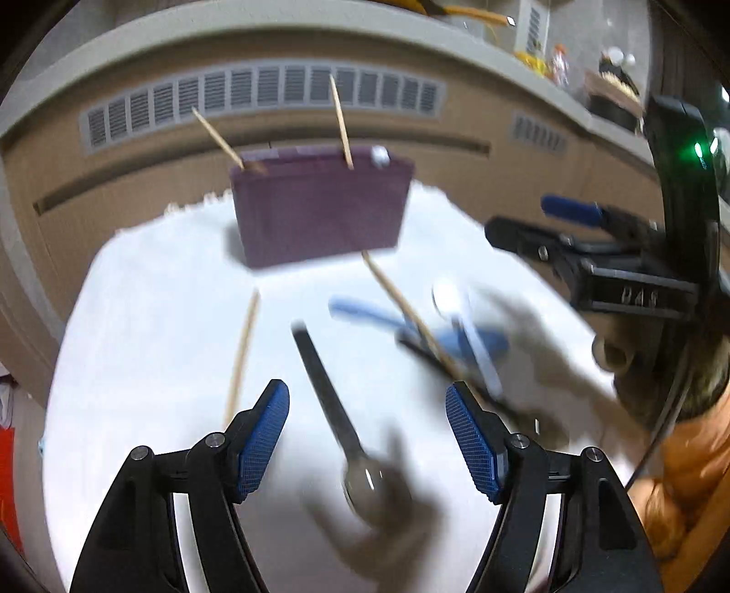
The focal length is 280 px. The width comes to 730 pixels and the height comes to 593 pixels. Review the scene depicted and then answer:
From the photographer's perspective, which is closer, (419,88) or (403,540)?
(403,540)

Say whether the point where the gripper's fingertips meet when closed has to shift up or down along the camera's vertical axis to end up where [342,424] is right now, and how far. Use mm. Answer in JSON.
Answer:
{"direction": "down", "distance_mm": 41}

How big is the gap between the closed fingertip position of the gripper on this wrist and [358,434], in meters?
0.06

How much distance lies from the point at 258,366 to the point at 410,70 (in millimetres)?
470

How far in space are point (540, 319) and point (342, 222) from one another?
0.24 m

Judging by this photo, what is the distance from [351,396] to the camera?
191 millimetres

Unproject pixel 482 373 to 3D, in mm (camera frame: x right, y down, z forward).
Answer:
(93, 52, 209)

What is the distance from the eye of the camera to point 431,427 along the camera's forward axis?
0.586 ft

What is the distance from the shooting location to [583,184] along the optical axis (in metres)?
0.62

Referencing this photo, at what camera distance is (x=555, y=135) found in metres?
0.51

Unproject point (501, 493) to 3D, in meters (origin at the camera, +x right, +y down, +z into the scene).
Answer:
(0.038, 0.052, 0.060)

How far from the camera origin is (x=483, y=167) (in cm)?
51.8

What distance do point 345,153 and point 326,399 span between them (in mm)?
260

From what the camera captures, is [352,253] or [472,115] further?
[472,115]

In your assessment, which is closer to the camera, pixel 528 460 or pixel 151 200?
pixel 528 460

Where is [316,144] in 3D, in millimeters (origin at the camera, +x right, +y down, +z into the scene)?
(-77, -251, 374)

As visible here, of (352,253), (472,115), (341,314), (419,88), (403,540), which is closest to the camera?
(403,540)

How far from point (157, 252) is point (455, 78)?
21.42 inches

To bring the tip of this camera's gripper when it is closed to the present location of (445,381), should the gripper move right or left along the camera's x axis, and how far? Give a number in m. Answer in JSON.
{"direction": "right", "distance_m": 0.061}

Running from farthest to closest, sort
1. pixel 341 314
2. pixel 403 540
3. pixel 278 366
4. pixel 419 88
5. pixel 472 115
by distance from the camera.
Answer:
pixel 472 115 > pixel 419 88 > pixel 341 314 > pixel 278 366 > pixel 403 540

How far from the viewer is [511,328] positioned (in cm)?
26.0

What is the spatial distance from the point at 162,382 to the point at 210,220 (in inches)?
9.96

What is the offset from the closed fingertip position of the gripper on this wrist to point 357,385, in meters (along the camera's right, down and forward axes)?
(-0.006, 0.021, 0.067)

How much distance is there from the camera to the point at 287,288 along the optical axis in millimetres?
261

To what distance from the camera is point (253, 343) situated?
0.21 meters

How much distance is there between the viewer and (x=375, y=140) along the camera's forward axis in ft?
1.33

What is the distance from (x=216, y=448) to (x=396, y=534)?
0.404 feet
